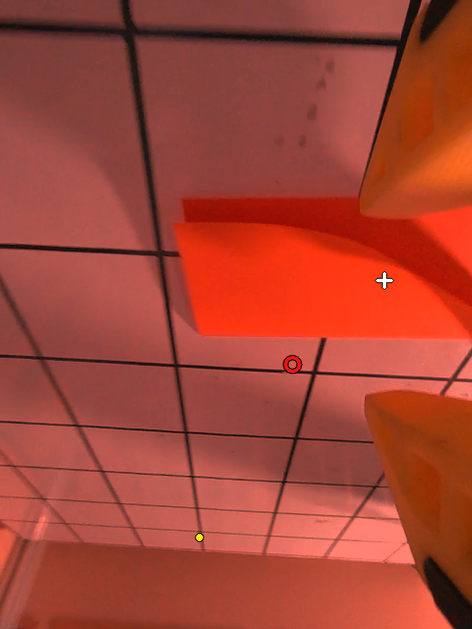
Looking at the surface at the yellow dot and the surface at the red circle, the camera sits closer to the surface at the red circle.
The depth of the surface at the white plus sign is 216 millimetres.
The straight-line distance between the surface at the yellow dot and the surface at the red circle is 445 millimetres.
